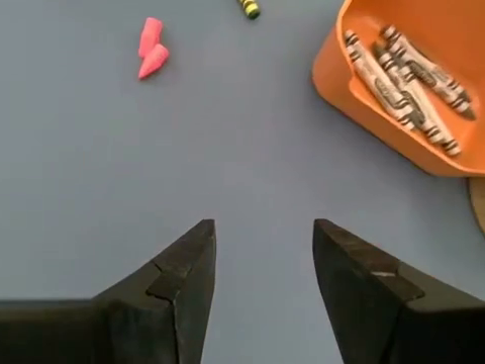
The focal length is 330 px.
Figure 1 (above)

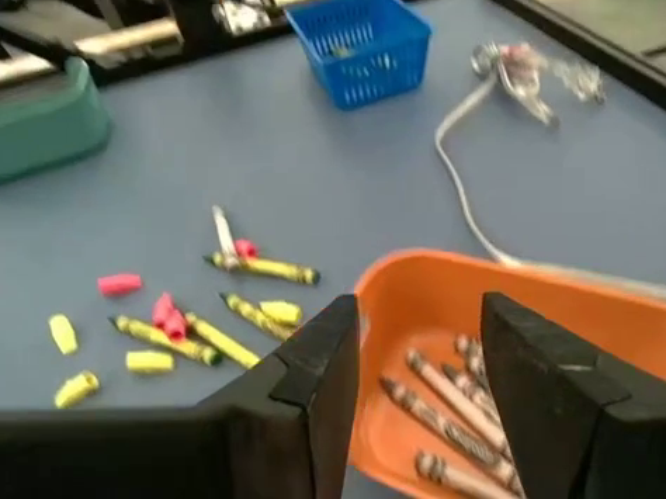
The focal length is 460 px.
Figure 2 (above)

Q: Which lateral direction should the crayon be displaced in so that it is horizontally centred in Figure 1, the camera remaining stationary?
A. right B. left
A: B
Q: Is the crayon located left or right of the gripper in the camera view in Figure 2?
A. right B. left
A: B
